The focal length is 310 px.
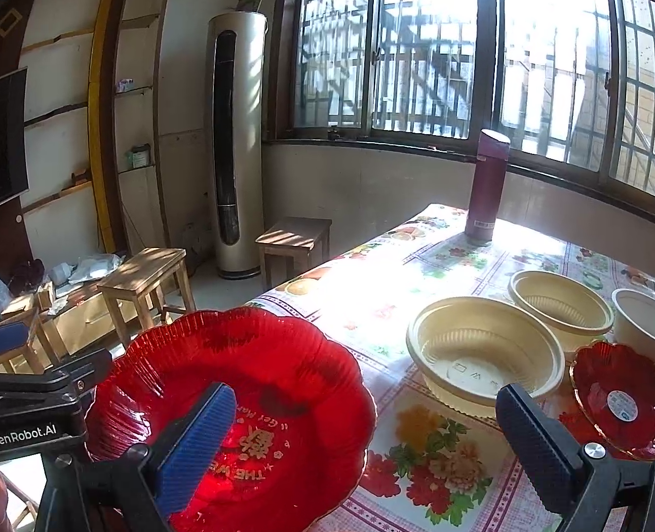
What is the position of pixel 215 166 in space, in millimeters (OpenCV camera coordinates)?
(-694, -613, 1755)

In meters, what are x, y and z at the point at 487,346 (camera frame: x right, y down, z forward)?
(0.165, 0.083, 0.285)

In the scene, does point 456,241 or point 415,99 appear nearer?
point 456,241

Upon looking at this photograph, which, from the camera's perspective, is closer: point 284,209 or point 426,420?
point 426,420

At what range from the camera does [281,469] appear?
179 millimetres

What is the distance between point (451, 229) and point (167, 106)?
1799 mm

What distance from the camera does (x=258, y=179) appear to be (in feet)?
6.32

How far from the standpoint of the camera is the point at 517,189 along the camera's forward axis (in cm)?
115.0

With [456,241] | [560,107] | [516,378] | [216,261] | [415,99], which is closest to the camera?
[516,378]

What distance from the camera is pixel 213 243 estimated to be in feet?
7.16

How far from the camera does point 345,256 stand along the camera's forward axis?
478 mm

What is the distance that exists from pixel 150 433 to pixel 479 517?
0.790 ft

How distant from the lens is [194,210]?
1.98 metres

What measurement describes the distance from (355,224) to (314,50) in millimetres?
1230

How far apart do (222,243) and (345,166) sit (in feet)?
3.04

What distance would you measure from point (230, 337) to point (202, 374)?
0.04 metres

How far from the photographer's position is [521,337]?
0.26 m

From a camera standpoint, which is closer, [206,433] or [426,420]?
[206,433]

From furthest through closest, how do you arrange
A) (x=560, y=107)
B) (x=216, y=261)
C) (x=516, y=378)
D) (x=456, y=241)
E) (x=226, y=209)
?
(x=216, y=261)
(x=226, y=209)
(x=560, y=107)
(x=456, y=241)
(x=516, y=378)

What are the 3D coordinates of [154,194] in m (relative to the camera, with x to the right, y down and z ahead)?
(-1.074, -0.455, 1.679)

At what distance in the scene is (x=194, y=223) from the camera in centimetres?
200.8

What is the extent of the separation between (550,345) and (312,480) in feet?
0.77

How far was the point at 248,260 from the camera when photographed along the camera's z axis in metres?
2.04
